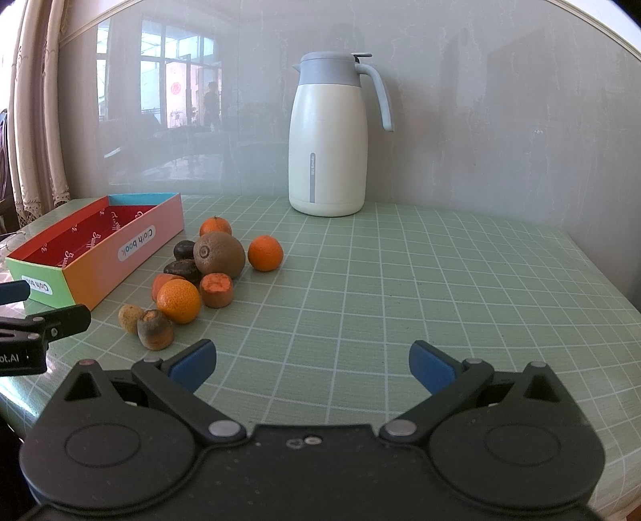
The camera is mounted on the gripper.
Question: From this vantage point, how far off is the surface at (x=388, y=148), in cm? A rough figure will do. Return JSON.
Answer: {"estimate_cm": 51}

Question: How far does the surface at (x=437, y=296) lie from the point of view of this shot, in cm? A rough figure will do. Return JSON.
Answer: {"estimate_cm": 29}

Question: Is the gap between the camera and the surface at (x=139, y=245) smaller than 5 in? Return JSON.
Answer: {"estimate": false}

